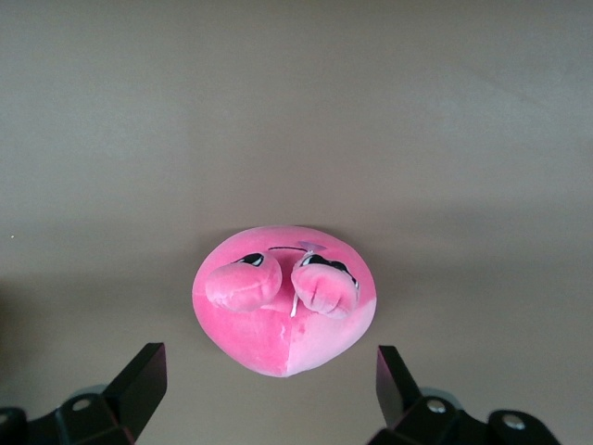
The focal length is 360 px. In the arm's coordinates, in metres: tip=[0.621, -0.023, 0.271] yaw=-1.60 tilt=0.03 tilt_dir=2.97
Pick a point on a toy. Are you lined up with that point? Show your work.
Toy: at (284, 296)
Going straight down, the gripper lands at: (284, 275)
Error right in the image ~ -0.001 m
Error up in the image ~ -0.017 m
Image right, in the arm's axes = (cos(yaw), sin(yaw)) = (cos(-1.60), sin(-1.60)) = (-0.029, -1.000)
Image up, in the arm's axes = (-sin(yaw), cos(yaw)) = (1.000, -0.029)
Move = error right * image right + error up * image up = -0.001 * (-0.029, -1.000) + (-0.017) * (1.000, -0.029) = (-0.017, 0.001) m
Target = tip + move = (0.621, -0.023) + (-0.017, 0.001) = (0.604, -0.022) m
Length of the move = sqrt((-0.017)**2 + 0.001**2) = 0.017 m
Lined up (within 0.02 m)? 0.017 < 0.02, so yes
